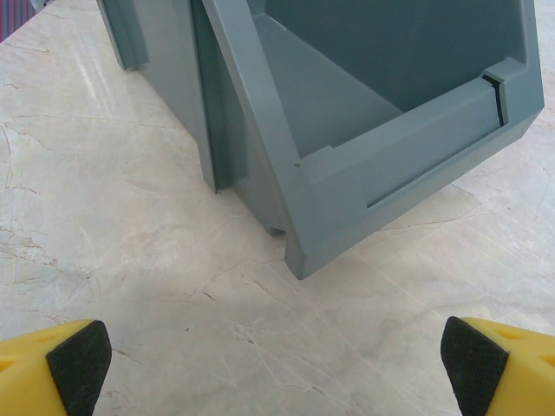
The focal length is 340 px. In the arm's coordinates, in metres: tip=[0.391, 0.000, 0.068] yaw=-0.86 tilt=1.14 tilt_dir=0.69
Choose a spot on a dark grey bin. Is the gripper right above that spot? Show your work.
Dark grey bin: pixel (338, 110)
Where the gripper would land: (267, 381)
Offset right in the picture ≈ 0.046 m
Offset up in the picture ≈ 0.167 m
Picture right, in the arm's axes = (cos(yaw), sin(yaw)) = (cos(-0.86), sin(-0.86)) = (0.652, -0.758)
Picture up, in the arm's axes = (-sin(yaw), cos(yaw)) = (0.758, 0.652)
Move = offset right * picture right + offset up * picture up = 0.046 * (0.652, -0.758) + 0.167 * (0.758, 0.652) = (0.157, 0.074) m
Target = tip + move = (0.391, 0.000) + (0.157, 0.074) = (0.548, 0.074) m
Length of the move = sqrt(0.157^2 + 0.074^2) = 0.174 m
Lined up (within 0.02 m)? 0.174 >= 0.02, so no
